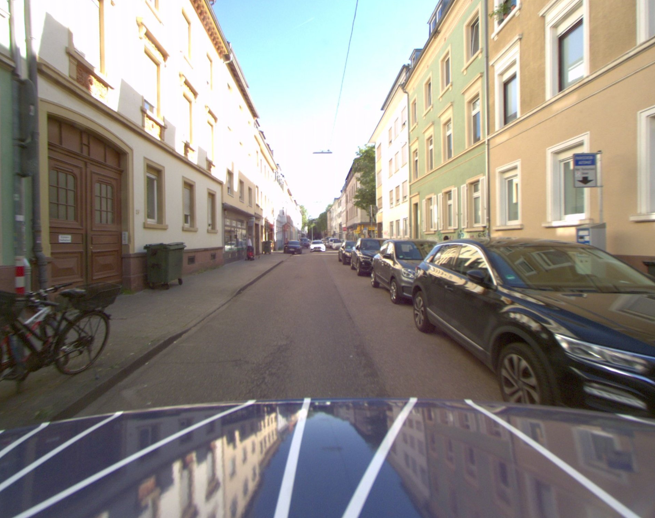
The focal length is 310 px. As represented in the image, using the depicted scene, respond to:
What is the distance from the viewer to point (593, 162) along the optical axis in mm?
6946

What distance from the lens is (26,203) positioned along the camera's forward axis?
200 inches

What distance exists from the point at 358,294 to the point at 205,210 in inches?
347

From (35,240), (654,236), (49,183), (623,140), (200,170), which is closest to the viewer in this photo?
(35,240)

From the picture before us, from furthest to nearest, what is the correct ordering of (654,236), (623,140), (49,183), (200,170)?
(200,170)
(623,140)
(654,236)
(49,183)

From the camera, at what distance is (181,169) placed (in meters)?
11.6

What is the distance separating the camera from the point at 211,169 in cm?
1505

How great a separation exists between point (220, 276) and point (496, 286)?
37.5 feet

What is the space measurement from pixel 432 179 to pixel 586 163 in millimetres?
10622

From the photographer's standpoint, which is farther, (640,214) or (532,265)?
(640,214)

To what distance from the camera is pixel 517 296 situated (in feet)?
10.1

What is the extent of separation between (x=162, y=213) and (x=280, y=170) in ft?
113

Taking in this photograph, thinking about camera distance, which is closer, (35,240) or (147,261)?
(35,240)

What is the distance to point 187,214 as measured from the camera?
12.7m

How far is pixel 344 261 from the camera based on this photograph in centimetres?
1855

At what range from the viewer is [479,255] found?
3887 millimetres

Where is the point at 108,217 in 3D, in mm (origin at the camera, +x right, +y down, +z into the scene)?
(-5926, -1102, 8039)

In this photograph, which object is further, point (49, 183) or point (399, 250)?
point (399, 250)

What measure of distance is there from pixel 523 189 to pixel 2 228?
41.2 ft

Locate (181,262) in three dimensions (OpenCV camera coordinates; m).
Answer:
(-4.63, 0.09, 9.60)

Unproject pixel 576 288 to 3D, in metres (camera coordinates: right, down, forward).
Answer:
(3.04, 0.35, 4.09)

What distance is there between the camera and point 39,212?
5.38 m

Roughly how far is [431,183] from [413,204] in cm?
329
